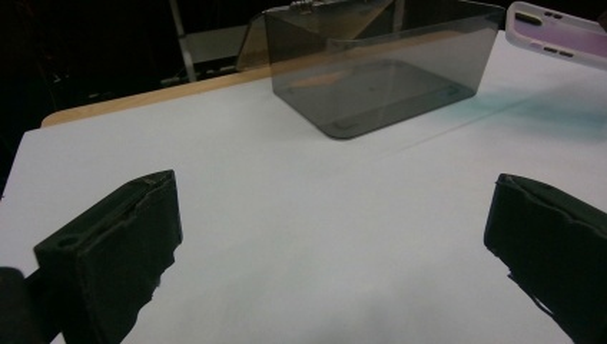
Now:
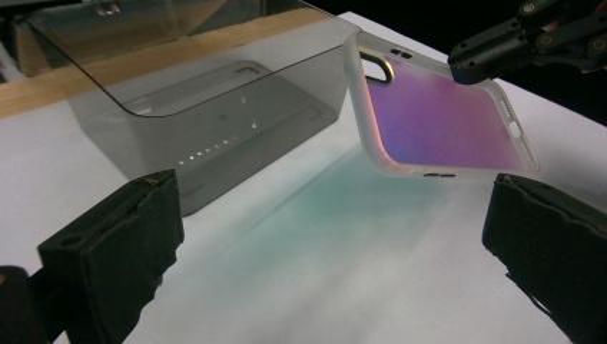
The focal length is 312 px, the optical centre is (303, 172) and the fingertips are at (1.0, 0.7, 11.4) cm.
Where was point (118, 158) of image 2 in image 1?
[299, 106]
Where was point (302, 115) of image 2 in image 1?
[441, 91]
